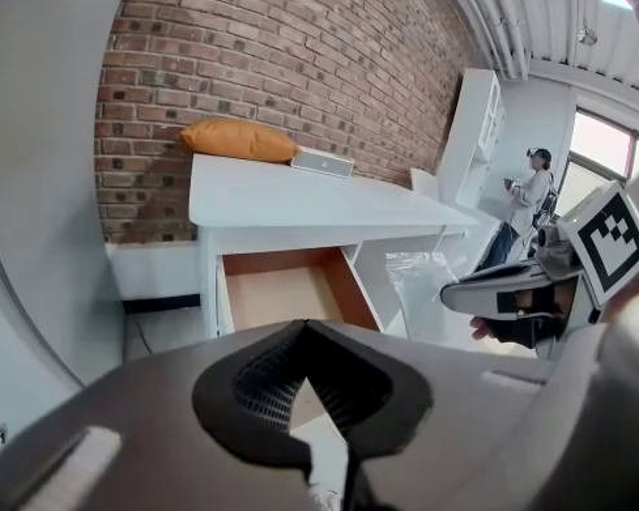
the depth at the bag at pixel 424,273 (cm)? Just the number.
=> 18.7
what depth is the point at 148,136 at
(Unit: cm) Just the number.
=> 45.2
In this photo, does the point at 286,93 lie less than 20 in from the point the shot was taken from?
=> No.
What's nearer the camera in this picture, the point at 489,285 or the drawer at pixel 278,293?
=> point at 489,285
